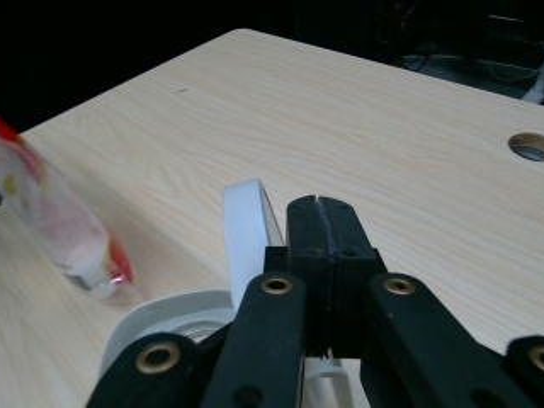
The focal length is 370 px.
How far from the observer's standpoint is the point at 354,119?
17.54 inches

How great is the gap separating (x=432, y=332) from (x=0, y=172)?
23.6 centimetres

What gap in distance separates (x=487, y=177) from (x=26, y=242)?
1.502ft

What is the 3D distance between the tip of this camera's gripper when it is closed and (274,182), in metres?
0.28

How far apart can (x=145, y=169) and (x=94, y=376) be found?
231mm

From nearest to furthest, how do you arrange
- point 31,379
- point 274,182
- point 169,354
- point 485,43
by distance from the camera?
point 169,354 → point 31,379 → point 274,182 → point 485,43

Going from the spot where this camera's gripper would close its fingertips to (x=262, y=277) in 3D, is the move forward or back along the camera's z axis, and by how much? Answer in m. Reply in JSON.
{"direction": "back", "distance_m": 0.036}

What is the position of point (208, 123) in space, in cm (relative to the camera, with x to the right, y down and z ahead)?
(-8.2, -10.5, 48.1)

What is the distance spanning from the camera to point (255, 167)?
40.6cm

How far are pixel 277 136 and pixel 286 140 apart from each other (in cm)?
1.3

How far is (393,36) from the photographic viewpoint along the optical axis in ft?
5.47

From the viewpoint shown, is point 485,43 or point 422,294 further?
point 485,43

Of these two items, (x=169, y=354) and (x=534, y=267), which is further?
(x=534, y=267)

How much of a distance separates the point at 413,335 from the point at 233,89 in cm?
51.7

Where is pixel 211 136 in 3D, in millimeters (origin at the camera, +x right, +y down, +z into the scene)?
(-74, -83, 458)

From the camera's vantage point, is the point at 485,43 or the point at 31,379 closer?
the point at 31,379

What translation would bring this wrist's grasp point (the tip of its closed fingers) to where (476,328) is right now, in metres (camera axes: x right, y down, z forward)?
(0.131, 0.082, 0.142)

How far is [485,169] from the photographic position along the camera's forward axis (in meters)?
0.36

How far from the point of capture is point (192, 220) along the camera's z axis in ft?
1.19

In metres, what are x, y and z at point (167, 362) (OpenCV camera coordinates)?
(-0.016, 0.025, 0.059)

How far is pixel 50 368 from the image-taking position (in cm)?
27.7

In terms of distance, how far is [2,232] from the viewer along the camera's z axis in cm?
38.6

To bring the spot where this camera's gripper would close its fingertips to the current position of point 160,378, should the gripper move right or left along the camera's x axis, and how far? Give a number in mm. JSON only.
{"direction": "left", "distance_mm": 29}

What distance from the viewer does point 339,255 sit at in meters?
0.08

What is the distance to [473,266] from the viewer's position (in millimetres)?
288

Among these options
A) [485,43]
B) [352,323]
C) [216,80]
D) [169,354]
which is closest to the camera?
[169,354]

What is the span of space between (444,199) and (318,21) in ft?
4.42
